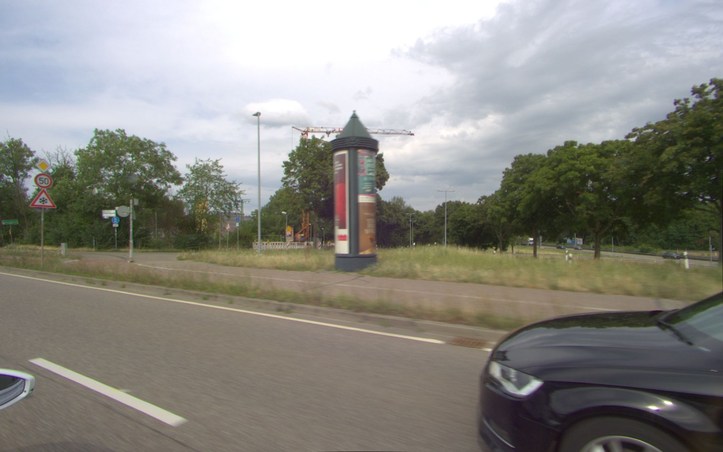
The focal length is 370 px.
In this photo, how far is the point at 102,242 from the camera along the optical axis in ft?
107

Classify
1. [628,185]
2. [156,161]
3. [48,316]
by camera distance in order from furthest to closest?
[156,161]
[628,185]
[48,316]

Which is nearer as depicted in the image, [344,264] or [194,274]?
[194,274]

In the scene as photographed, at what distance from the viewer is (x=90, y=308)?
24.0ft

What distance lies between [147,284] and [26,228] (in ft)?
126

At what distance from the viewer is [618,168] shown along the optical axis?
113ft

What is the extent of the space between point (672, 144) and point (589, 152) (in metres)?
9.06

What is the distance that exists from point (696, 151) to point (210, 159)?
38.4 meters

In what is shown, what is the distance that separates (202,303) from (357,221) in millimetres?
5892

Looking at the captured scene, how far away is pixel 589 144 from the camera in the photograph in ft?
119

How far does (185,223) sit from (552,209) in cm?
4500

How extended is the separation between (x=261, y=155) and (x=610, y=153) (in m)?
31.7

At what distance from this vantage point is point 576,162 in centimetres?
3456

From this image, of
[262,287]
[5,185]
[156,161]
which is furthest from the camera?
[5,185]

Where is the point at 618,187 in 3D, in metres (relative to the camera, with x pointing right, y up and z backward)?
(25.11, 4.32, -36.27)

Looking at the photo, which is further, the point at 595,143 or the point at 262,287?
the point at 595,143

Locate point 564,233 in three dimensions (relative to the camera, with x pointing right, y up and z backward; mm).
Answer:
(27317, -74, -49855)

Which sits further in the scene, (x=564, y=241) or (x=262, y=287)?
(x=564, y=241)

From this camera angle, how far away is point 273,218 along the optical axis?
78259mm

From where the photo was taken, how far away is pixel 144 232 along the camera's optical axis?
3522 cm

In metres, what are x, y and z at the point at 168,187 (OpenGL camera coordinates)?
(-19.54, 4.42, -37.36)

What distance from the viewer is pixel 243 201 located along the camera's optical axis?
40078mm

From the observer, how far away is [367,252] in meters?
12.6
